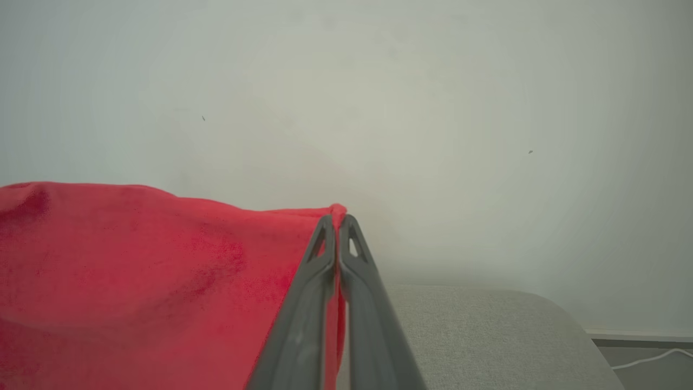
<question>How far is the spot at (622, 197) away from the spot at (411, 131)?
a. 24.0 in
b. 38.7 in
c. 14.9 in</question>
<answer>c. 14.9 in</answer>
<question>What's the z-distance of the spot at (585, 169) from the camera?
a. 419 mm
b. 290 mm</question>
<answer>a. 419 mm</answer>
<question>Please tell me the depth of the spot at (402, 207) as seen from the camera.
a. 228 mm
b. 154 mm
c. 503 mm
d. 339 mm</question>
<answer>c. 503 mm</answer>
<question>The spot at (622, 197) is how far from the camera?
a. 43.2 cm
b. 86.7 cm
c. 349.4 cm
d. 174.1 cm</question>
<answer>a. 43.2 cm</answer>
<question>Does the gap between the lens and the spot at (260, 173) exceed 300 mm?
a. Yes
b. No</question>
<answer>a. Yes</answer>
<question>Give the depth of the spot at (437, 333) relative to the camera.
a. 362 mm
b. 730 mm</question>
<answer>a. 362 mm</answer>
